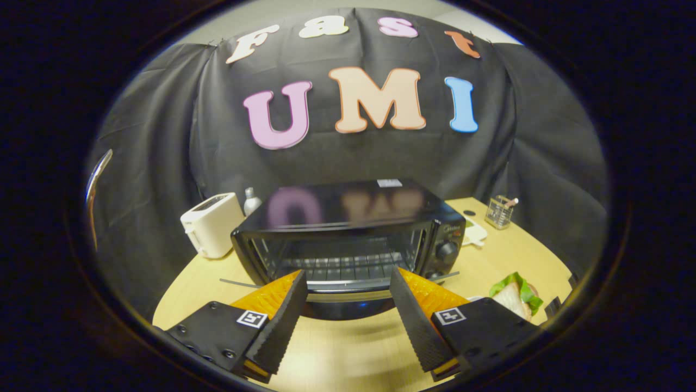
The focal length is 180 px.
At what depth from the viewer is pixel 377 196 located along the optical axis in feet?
0.96

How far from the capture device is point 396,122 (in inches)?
23.32

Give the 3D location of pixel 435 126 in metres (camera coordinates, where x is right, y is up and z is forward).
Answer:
(0.335, 0.355, 0.603)

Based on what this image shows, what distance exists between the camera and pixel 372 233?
0.665 ft

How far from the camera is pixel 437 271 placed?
0.23 m

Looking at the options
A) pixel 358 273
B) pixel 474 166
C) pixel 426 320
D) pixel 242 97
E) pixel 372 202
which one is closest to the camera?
pixel 426 320

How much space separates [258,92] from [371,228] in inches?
29.57

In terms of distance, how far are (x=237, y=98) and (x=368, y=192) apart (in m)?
0.74

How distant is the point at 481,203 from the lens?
67.1 cm

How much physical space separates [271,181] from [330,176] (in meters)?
0.25

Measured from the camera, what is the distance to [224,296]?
265 millimetres

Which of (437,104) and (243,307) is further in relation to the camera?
(437,104)

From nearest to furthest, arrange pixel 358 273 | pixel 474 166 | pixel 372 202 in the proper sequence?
1. pixel 372 202
2. pixel 358 273
3. pixel 474 166

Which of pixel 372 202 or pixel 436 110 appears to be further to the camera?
pixel 436 110

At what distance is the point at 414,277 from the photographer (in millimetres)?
120

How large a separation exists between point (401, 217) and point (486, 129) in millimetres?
816

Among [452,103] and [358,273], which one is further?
[452,103]

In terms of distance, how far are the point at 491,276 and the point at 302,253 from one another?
1.437ft

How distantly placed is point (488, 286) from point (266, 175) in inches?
33.37

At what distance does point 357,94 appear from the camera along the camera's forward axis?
1.750 feet

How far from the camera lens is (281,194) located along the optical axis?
0.33 metres

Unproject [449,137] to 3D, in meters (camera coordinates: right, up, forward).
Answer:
(0.409, 0.317, 0.624)

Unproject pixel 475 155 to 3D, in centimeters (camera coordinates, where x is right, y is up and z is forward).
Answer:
(56.9, 25.0, 65.4)
